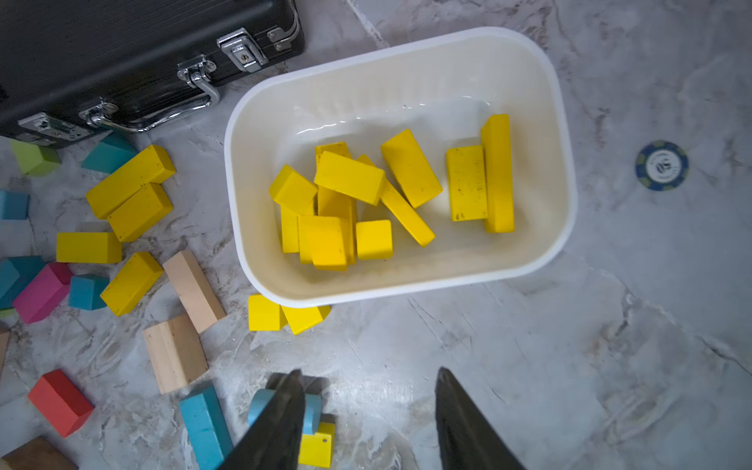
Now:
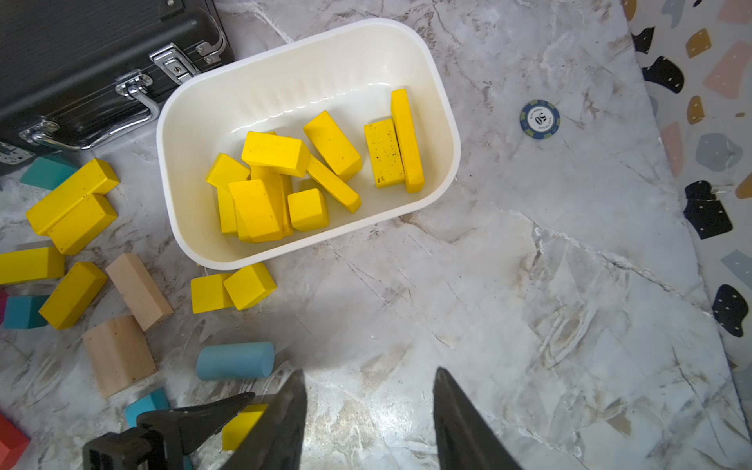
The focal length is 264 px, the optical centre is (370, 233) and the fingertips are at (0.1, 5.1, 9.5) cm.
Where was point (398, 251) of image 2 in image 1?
[465, 294]
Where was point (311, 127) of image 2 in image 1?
[390, 147]
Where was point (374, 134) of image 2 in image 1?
[459, 161]
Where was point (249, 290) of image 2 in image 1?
[307, 319]
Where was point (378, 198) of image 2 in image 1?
[452, 234]
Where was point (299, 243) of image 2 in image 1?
[365, 294]
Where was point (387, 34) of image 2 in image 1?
[504, 49]
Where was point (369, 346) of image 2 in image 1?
[420, 386]
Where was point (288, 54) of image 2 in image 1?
[377, 62]
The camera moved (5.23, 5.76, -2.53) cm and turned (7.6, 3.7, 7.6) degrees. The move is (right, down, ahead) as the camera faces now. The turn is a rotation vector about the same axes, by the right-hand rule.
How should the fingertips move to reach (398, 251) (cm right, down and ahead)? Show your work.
In image 1: (465, 294)
Lens distortion: small
Without the rotation = (465, 294) rotated by (-7.6, -3.7, -7.6) degrees = (459, 318)
Disparity in y = 318 - 251 = 67 px
Pixels from centre = 318 - 233 = 85 px
Depth = (focal length * move down - pixels from centre * move ahead) / disparity = (264 * 5.76 - 85 * (-2.53)) / 67 = (1520.64 - (-215.05)) / 67 = 1735.69 / 67 = 25.9 cm
Right of the camera: about 2.8 cm
Down from the camera: about 1.6 cm
From the fingertips = (right, down, depth) - fingertips = (2.8, 1.6, 25.9) - (0.1, 5.1, 9.5) = (2.7, -3.5, 16.4) cm
If I closed now, would that point be between the fingertips? no
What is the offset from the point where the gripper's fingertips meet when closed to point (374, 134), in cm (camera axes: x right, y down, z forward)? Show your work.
In image 1: (459, 161)
Lens distortion: small
Without the rotation = (459, 161) rotated by (-7.6, -3.7, -7.6) degrees = (431, 189)
Disparity in x = 431 - 374 = 57 px
Pixels from centre = 431 - 370 = 61 px
Depth = (focal length * move right - pixels from centre * move ahead) / disparity = (264 * 5.23 - 61 * (-2.53)) / 57 = (1380.72 - (-154.33)) / 57 = 1535.05 / 57 = 26.9 cm
Right of the camera: about 0.4 cm
Down from the camera: about -9.4 cm
From the fingertips = (right, down, depth) - fingertips = (0.4, -9.4, 26.9) - (0.1, 5.1, 9.5) = (0.3, -14.5, 17.4) cm
If I closed now, would that point be between the fingertips? no
